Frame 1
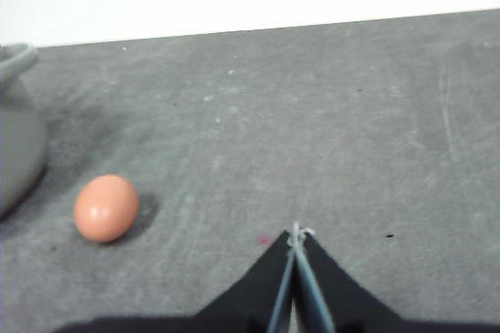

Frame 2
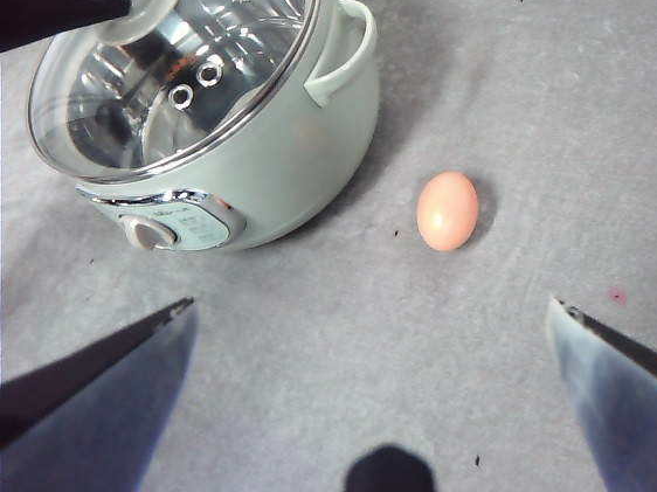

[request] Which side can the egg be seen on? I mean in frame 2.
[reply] right
